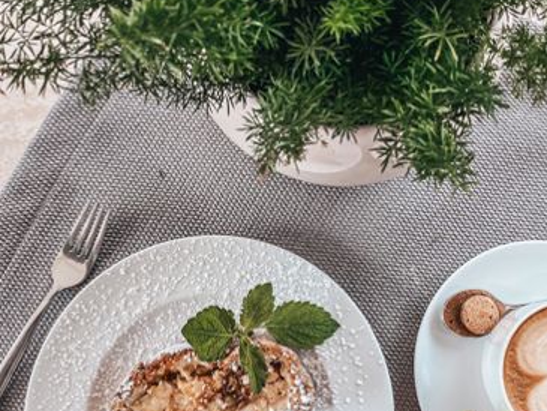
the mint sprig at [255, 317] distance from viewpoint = 37.3 in
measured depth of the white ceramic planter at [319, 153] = 35.8 in
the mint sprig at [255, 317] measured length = 3.6 in
